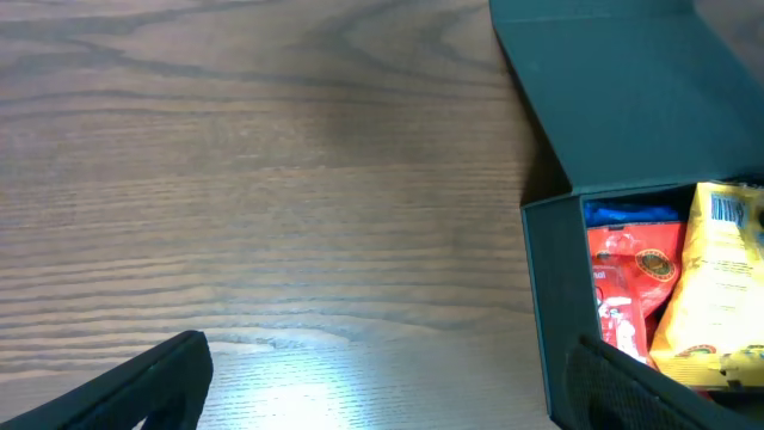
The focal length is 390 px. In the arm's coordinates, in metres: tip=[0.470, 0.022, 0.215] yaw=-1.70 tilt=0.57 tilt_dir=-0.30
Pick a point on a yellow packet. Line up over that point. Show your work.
Yellow packet: at (707, 351)
Where the gripper would land: (352, 286)
Offset right in the image ≈ 0.263 m
Offset up in the image ≈ -0.044 m
Image right, in the arm's axes = (cos(yaw), sin(yaw)) = (cos(-1.70), sin(-1.70)) = (-0.129, -0.992)
Image up, in the arm's axes = (-sin(yaw), cos(yaw)) = (0.992, -0.129)
Move = offset right × image right + offset up × image up = 0.263 × (-0.129, -0.992) + (-0.044) × (0.992, -0.129) = (-0.078, -0.255) m
Target = tip + move = (0.470, 0.022) + (-0.078, -0.255) = (0.392, -0.233) m
Length of the move = √((-0.078)² + (-0.255)²) = 0.267 m
Lined up before the move (within 0.02 m)? 0.267 ≥ 0.02, so no
